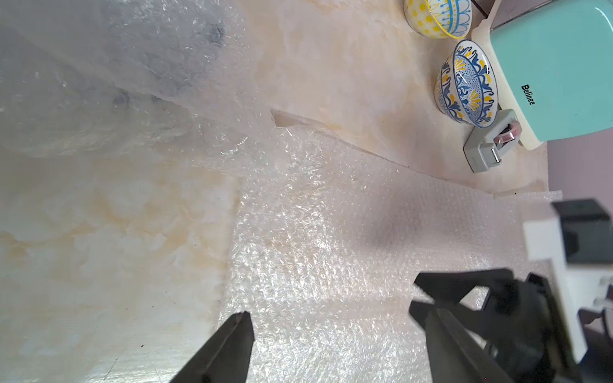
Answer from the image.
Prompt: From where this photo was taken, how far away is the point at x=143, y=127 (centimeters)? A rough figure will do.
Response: Approximately 15 centimeters.

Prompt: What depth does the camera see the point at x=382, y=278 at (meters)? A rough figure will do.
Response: I'd estimate 0.32 meters.

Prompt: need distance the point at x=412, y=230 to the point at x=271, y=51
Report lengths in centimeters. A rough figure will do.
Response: Somewhere around 26 centimeters.

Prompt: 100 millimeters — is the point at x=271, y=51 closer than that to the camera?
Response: no

